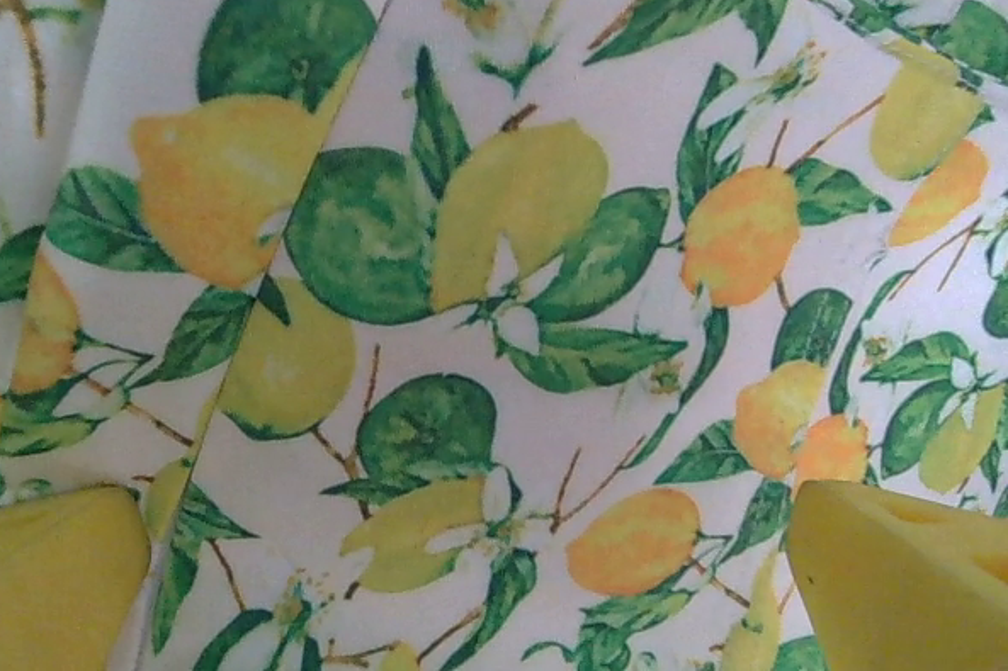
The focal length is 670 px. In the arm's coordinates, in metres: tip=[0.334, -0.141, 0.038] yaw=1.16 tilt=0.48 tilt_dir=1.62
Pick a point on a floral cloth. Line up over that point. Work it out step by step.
Floral cloth: at (529, 221)
Going straight down, the gripper lands at: (446, 500)
Offset right in the picture ≈ 0.011 m
Offset up in the picture ≈ 0.041 m
Picture right, in the arm's axes = (cos(yaw), sin(yaw)) = (cos(1.16), sin(1.16)) = (0.399, 0.917)
Picture up, in the arm's axes = (-sin(yaw), cos(yaw)) = (-0.917, 0.399)
Move = offset right * picture right + offset up * picture up = 0.011 * (0.399, 0.917) + 0.041 * (-0.917, 0.399) = (-0.033, 0.026) m
Target = tip + move = (0.334, -0.141) + (-0.033, 0.026) = (0.301, -0.115) m
Distance to move = sqrt((-0.033)^2 + 0.026^2) = 0.042 m
Already lined up (within 0.02 m)? 0.042 >= 0.02, so no
